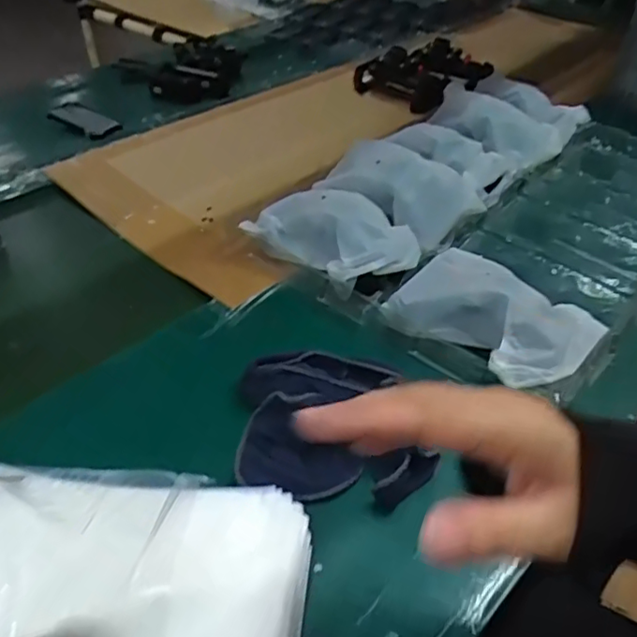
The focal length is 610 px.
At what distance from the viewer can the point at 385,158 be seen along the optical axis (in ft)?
2.03

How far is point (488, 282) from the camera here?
1.618ft

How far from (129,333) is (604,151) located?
66.0cm

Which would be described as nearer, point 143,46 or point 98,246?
point 98,246

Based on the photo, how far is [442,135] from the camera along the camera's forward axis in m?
0.68

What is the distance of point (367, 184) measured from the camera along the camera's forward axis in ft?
1.97

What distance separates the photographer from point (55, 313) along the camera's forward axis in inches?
22.18

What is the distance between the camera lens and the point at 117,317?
1.819ft

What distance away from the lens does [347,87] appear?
3.155 ft

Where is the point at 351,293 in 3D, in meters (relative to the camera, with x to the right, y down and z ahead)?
(0.030, -0.022, 0.545)

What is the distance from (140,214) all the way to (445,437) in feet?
1.75

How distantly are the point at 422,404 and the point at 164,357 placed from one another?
0.30m

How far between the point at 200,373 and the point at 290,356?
7.5cm

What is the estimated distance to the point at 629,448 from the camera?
27.7 centimetres

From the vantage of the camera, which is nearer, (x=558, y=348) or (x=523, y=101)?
(x=558, y=348)

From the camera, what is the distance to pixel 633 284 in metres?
0.59

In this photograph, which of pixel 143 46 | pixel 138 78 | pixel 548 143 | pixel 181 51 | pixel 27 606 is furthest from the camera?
pixel 143 46

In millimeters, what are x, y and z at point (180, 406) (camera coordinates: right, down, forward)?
(-112, 71, 492)

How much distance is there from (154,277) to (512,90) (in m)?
0.53

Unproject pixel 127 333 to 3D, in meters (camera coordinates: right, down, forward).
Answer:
(-0.168, 0.013, 0.536)

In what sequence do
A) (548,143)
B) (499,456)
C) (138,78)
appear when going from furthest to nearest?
(138,78)
(548,143)
(499,456)

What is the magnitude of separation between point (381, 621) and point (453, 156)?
1.633 feet

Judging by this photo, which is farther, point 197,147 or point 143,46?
point 143,46
